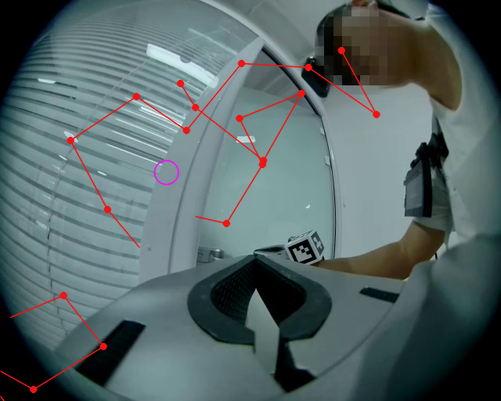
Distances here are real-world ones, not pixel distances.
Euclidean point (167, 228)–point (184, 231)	2.2 cm.
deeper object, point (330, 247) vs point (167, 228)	Point (330, 247).
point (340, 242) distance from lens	69.8 cm.
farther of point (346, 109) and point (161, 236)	Point (346, 109).
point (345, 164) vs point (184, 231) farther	Point (345, 164).
